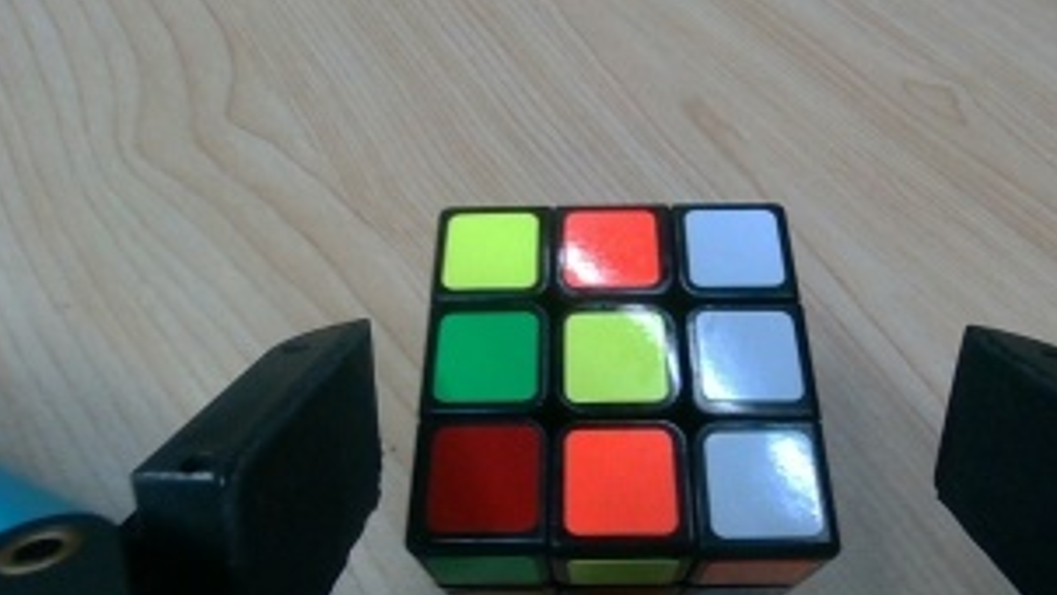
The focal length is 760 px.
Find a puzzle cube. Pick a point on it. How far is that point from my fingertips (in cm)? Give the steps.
Where the fingertips would meet: at (643, 379), depth: about 11.2 cm
Puzzle cube: at (624, 397), depth: about 10.4 cm
Ahead = object depth - fingertip depth = 10.4 - 11.2 = -0.8 cm
Right of the fingertips: about -0.3 cm
Down from the fingertips: about 0.2 cm
Straight-line distance = sqrt(ahead^2 + right^2 + down^2) = sqrt((-0.8)^2 + (-0.3)^2 + 0.2^2) = 0.9 cm
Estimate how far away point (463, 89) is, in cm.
21.5
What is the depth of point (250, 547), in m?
0.067
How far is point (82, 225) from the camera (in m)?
0.192
